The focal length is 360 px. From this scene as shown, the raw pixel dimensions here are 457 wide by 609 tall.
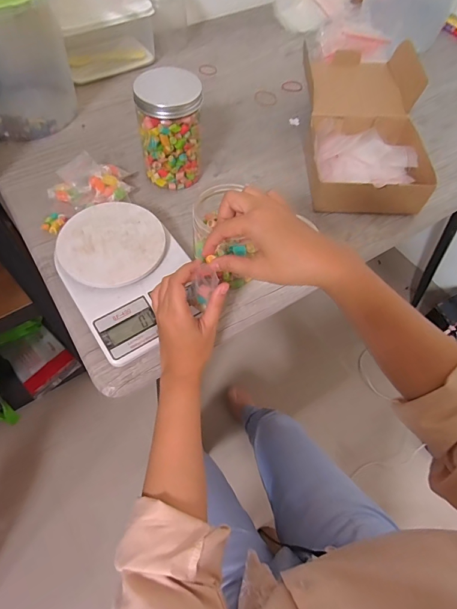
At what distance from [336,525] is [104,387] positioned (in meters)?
0.404

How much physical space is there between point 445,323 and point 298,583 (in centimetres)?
107.8

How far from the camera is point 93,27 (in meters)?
0.626

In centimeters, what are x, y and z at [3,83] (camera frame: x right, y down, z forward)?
(-41.1, -40.1, 65.6)

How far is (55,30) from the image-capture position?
58.1 centimetres

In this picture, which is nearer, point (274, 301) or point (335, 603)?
point (335, 603)

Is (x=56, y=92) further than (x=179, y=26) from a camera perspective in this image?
No

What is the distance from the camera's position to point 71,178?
20.25 inches

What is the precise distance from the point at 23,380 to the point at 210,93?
3.012 feet

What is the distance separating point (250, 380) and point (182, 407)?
2.938 feet

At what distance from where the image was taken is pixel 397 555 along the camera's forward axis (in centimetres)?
25.8

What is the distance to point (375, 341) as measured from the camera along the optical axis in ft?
1.065

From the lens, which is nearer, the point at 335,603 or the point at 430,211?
the point at 335,603

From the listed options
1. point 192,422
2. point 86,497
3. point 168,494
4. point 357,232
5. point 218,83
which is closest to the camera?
point 168,494

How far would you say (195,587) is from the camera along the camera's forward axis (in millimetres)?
272

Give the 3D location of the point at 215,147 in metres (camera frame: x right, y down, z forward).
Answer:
(-0.023, -0.263, 0.621)

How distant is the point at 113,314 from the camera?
0.416 meters

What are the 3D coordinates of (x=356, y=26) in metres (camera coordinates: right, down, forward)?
(0.241, -0.527, 0.722)

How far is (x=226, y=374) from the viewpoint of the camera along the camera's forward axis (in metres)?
1.182

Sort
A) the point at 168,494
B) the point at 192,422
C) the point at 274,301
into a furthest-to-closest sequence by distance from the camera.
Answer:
1. the point at 274,301
2. the point at 192,422
3. the point at 168,494

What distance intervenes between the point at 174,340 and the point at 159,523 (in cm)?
16.4

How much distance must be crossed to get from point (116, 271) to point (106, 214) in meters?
0.095

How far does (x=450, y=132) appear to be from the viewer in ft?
2.139
